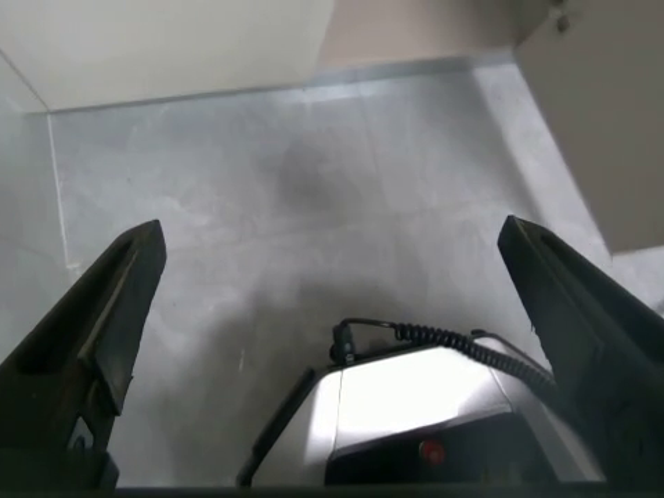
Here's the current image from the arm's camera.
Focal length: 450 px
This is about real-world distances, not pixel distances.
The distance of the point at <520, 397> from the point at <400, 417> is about 15.8 cm.
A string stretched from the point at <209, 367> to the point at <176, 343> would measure 6.7 cm.
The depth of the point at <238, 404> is 71.9 cm.
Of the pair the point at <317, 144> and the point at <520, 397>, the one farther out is the point at <317, 144>.
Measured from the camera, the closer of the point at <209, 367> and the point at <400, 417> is the point at <400, 417>.
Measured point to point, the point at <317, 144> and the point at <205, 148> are 20.0 cm apart.
